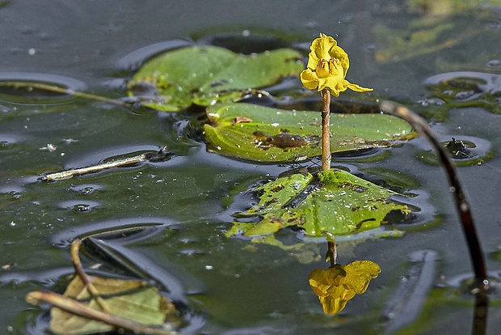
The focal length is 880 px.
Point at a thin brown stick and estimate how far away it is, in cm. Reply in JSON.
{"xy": [453, 188], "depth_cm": 24.2}
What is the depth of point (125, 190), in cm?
32.1
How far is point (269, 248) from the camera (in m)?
0.286
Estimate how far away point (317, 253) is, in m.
0.282
